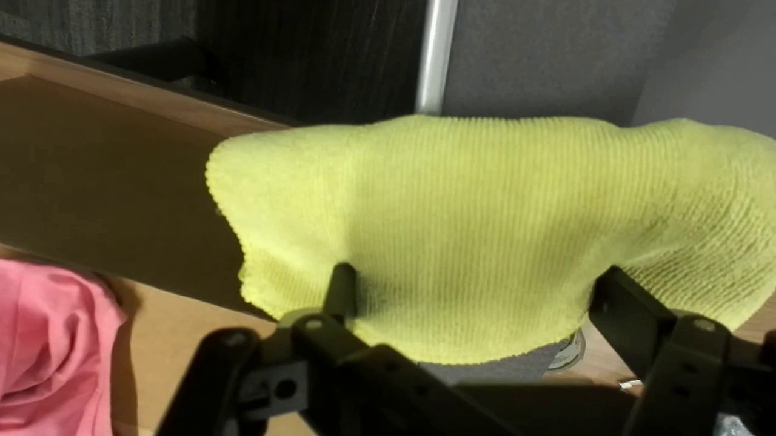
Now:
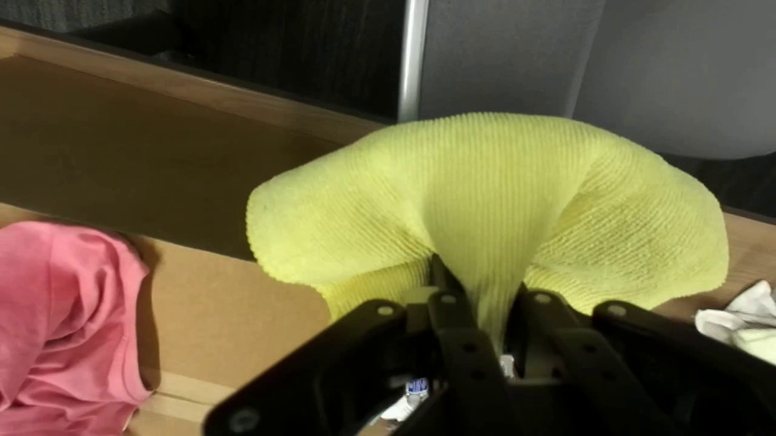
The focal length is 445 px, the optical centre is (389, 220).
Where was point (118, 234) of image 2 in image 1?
[95, 276]
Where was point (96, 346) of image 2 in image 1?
[64, 400]
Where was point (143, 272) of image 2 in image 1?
[120, 319]
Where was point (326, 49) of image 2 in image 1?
[348, 80]
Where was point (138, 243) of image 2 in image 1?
[116, 286]
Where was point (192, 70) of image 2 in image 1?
[204, 97]
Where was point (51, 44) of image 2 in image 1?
[63, 66]
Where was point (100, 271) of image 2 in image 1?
[72, 316]
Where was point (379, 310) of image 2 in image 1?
on the gripper
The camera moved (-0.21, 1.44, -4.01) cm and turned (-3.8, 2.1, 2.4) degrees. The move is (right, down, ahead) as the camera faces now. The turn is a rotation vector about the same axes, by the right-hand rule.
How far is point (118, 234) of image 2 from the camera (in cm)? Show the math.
Match in image 1: (95, 276)
Lens distortion: small
Corrected for the turn = (95, 276) rotated by (3.8, -2.1, -2.4) degrees = (75, 260)
Shift in x = 75 - 118 = -43 px
Pixels from centre = 75 - 389 = -314 px
Depth = (focal length * move right - pixels from centre * move ahead) / shift = (445 * (-0.21) - (-314) * (-4.01)) / (-43) = (-93.45 - 1259.14) / (-43) = -1352.59 / (-43) = 31.5 cm
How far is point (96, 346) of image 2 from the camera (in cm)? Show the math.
Match in image 1: (64, 400)
Lens distortion: small
Corrected for the turn = (64, 400) rotated by (3.8, -2.1, -2.4) degrees = (54, 385)
Shift in x = 54 - 96 = -42 px
Pixels from centre = 54 - 389 = -335 px
Depth = (focal length * move right - pixels from centre * move ahead) / shift = (445 * (-0.21) - (-335) * (-4.01)) / (-42) = (-93.45 - 1343.35) / (-42) = -1436.8 / (-42) = 34.2 cm
